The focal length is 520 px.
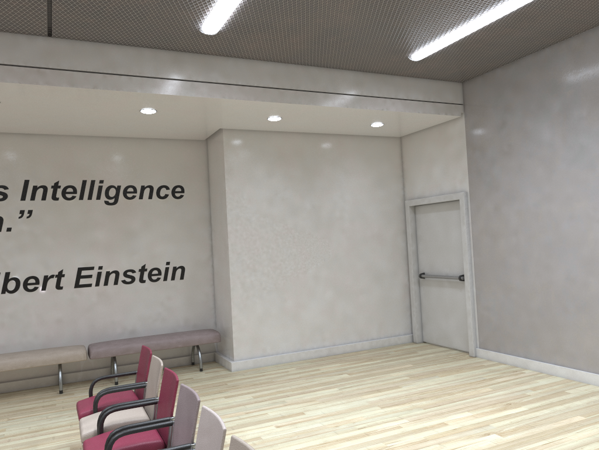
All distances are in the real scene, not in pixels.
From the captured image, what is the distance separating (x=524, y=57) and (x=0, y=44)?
601 cm

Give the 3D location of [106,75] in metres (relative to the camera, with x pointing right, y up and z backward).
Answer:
(-2.03, 1.58, -5.47)

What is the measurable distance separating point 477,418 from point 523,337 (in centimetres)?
215

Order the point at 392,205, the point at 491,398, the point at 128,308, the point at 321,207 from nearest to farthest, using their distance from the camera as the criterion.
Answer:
the point at 491,398, the point at 128,308, the point at 321,207, the point at 392,205

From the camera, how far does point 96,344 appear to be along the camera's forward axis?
23.4ft

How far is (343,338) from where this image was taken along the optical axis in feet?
27.2

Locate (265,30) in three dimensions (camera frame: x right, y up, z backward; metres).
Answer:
(-0.35, 2.02, -5.38)

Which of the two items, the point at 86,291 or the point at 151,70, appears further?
the point at 86,291

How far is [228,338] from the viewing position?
7705 millimetres

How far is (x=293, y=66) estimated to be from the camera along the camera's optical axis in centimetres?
644

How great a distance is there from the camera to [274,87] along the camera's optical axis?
6.31 m

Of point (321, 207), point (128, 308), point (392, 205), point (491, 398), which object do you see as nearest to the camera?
point (491, 398)

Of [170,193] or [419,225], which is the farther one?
[419,225]

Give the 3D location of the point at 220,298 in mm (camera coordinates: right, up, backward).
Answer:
(-1210, -1122, -7979)

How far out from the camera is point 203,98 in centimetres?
595

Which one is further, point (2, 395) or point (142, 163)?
point (142, 163)

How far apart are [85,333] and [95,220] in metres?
1.63

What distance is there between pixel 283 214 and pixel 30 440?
437 cm

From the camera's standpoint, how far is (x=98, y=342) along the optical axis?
732 cm

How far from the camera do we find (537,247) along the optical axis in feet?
21.4

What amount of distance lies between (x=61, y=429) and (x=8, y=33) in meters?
4.02

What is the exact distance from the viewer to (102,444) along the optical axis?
3564mm

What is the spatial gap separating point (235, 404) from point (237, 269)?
2.19 metres
